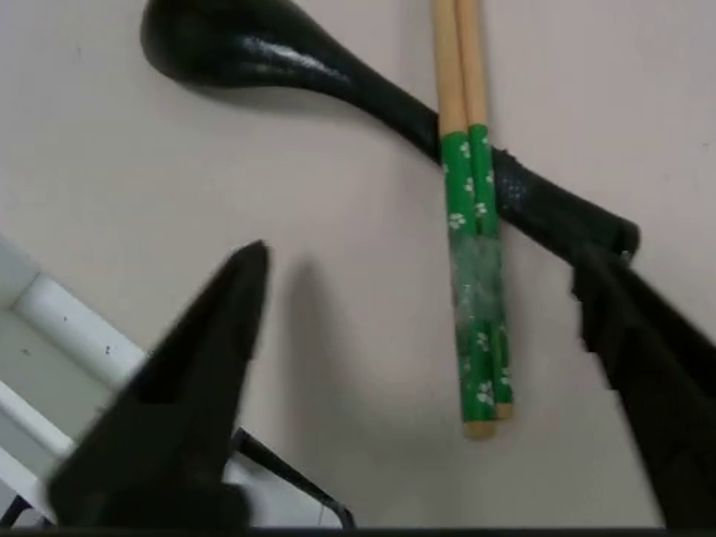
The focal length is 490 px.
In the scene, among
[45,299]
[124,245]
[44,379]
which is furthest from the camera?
[45,299]

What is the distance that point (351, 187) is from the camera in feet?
0.506

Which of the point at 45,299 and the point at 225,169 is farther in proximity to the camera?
the point at 45,299

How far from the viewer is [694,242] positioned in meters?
0.144

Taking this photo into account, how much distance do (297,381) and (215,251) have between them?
1.88 inches

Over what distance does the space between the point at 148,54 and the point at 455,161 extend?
4.06 inches

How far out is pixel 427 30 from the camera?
16.4 centimetres

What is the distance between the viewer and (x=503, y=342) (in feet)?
0.378

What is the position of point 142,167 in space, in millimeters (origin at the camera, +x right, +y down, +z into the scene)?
(-70, -33, 161)

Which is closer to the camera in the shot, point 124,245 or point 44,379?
point 124,245

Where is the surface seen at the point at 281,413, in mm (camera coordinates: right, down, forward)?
(-22, 42, 142)

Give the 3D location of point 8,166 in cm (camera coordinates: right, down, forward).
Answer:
(-11.5, -3.4, 16.4)

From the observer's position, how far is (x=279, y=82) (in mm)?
143

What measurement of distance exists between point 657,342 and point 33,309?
0.673 meters

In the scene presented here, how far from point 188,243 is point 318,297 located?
45 millimetres

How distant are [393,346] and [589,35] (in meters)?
0.127

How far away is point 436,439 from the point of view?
137 millimetres

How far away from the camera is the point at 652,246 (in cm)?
14.4

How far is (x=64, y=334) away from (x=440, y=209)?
22.82 inches

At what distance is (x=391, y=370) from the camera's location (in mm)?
142

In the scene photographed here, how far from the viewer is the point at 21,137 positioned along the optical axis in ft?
0.545

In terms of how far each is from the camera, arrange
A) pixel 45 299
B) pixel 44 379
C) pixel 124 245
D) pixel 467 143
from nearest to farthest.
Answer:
1. pixel 467 143
2. pixel 124 245
3. pixel 44 379
4. pixel 45 299

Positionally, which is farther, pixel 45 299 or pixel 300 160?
pixel 45 299
